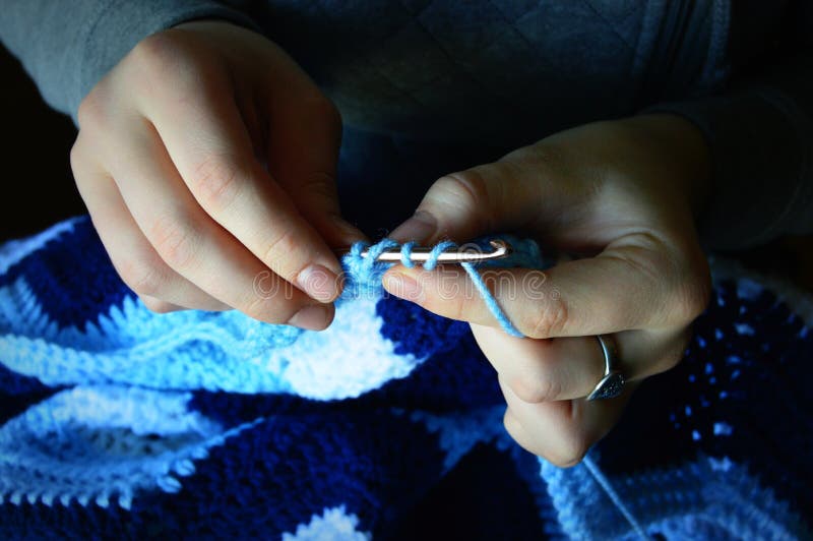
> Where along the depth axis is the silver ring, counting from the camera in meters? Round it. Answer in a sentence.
The silver ring sits about 0.22 m away.
